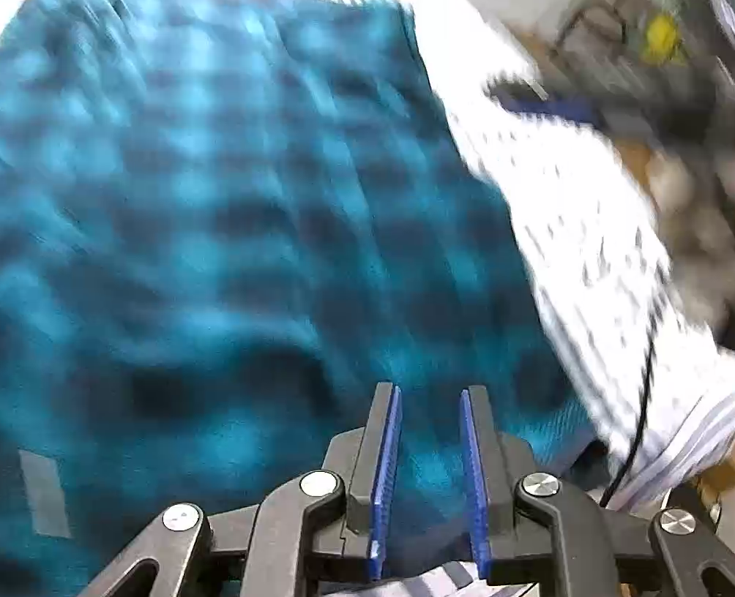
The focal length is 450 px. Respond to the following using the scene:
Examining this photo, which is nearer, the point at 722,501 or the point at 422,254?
the point at 422,254

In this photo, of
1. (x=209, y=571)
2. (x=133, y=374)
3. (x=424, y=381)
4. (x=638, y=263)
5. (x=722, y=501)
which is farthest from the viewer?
(x=722, y=501)

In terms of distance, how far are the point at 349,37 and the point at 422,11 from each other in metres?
0.289

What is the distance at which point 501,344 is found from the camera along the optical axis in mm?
244

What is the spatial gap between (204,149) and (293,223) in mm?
82

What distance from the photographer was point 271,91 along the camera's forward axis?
0.316 metres

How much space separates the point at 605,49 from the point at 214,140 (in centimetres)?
241.7

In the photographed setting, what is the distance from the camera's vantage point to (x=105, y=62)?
0.827 feet

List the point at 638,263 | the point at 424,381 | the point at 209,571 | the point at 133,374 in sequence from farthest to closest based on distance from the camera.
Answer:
the point at 638,263, the point at 424,381, the point at 133,374, the point at 209,571

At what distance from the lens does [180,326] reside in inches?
7.59

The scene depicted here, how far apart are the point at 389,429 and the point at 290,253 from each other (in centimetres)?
15.4

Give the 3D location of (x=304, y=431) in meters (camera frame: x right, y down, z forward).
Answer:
(-0.028, 0.057, 0.186)

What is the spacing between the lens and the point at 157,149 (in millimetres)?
246

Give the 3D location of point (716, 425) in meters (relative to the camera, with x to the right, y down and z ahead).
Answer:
(0.293, 0.113, 0.287)

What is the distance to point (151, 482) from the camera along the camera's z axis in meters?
0.148

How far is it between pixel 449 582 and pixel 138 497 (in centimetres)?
13.9

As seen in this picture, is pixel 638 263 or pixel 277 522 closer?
pixel 277 522

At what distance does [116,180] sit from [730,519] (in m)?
0.984

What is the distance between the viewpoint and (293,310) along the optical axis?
217mm

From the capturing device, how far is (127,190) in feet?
0.718

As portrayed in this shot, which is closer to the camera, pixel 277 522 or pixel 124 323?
pixel 277 522

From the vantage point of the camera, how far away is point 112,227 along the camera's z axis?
0.649 feet

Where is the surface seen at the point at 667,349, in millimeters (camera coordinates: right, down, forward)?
(248, 45, 314)
